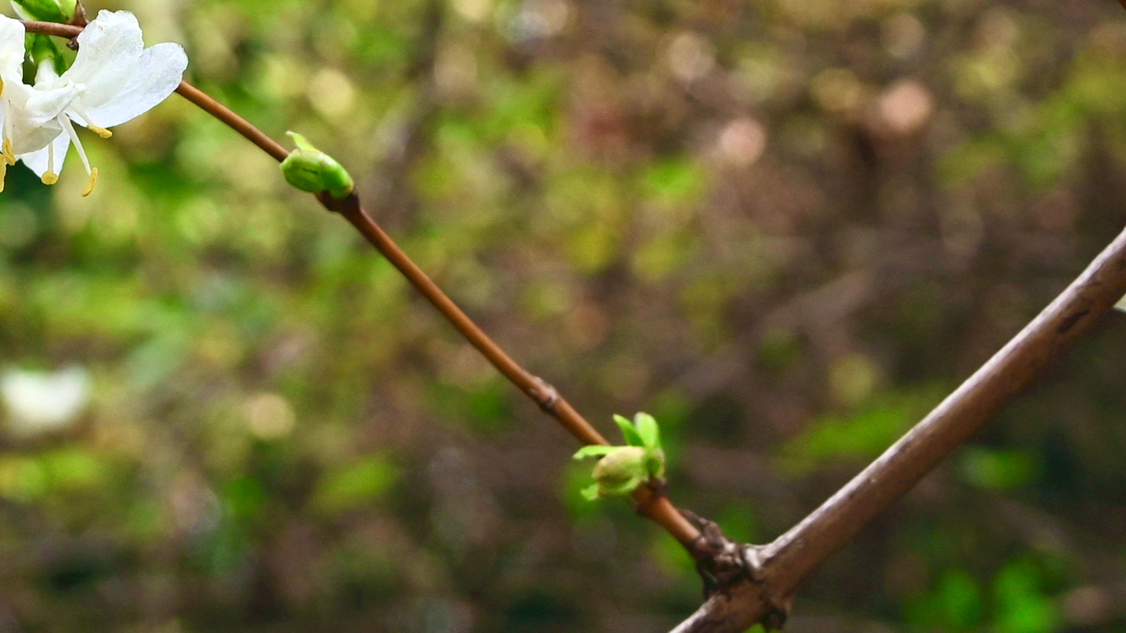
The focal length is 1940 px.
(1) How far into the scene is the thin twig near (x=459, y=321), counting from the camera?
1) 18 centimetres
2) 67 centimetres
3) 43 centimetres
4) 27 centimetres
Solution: 1
